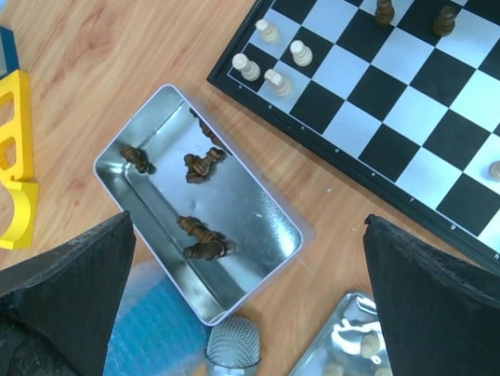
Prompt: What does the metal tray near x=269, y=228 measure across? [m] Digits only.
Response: 0.117

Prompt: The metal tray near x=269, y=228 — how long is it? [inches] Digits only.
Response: 7.7

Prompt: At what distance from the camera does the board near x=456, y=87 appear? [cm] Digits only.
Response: 30.8

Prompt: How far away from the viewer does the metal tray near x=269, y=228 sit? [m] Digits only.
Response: 0.369

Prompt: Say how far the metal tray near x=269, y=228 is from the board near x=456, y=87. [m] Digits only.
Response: 0.193

